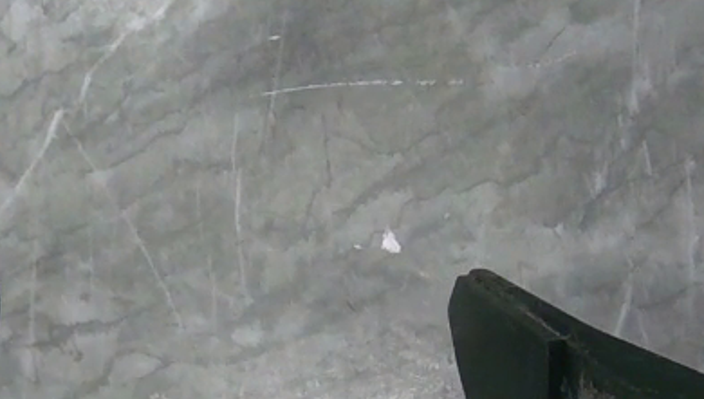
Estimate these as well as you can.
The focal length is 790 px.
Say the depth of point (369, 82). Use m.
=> The camera is 0.180 m from point (369, 82).
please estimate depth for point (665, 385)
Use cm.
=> That's 9.0 cm.
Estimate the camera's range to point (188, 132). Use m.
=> Around 0.199 m.
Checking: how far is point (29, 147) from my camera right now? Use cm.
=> Point (29, 147) sits about 21.8 cm away.
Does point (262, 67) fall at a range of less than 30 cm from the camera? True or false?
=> True.
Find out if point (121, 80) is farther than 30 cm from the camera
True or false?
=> False.
